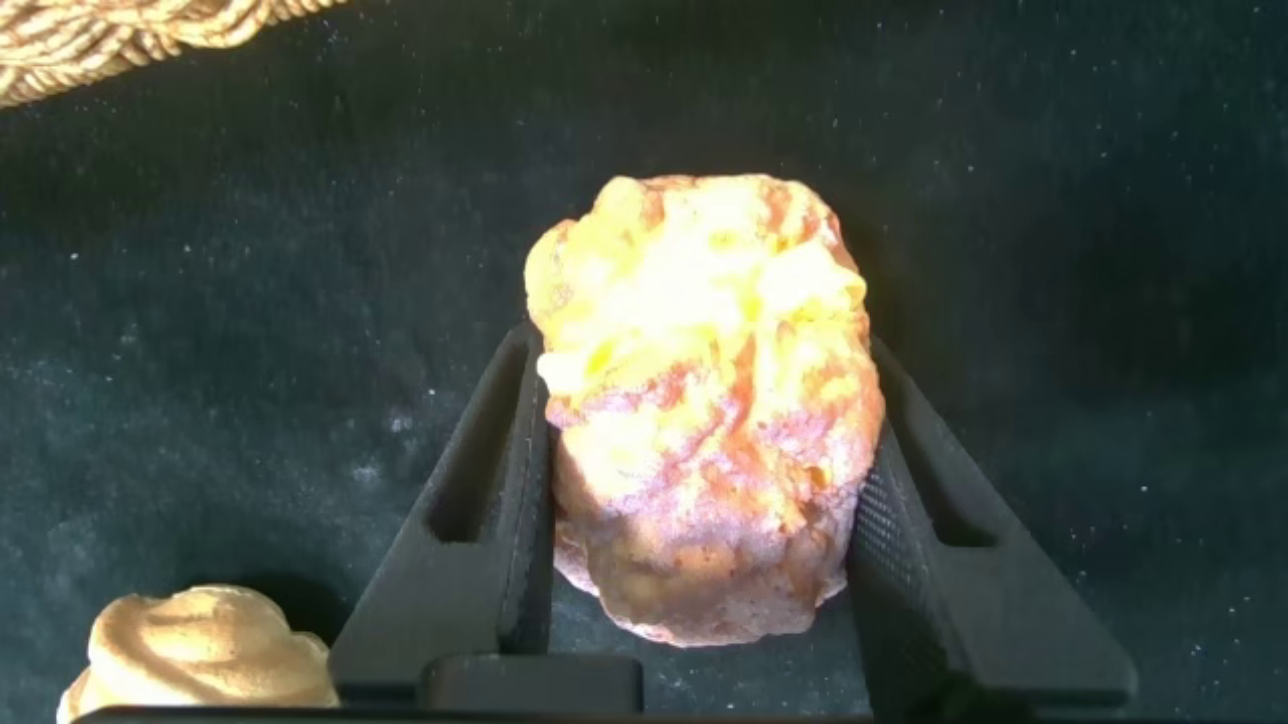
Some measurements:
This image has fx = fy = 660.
Nudging the spiral bread roll near (198, 646) so it sits nearer the image's vertical centre line means moving it which way, right or left?
right

Suppose the left side of the image were blacked out. Would the spiral bread roll near (198, 646) be hidden?
yes

Should the photographer's focus distance for the ridged orange-and-cream bread roll near (695, 284) be set farther or nearer compared with that for the spiral bread roll near (198, 646)?
nearer

Suppose a depth-based mist overlay is applied to the picture. Which of the ridged orange-and-cream bread roll near (695, 284) or the spiral bread roll near (198, 646) would be hidden more by the mist?
the spiral bread roll

Reading the photo as a north-up map, which of the spiral bread roll near (198, 646) or the ridged orange-and-cream bread roll near (695, 284) would you reach first when walking in from its northern edge?
the ridged orange-and-cream bread roll

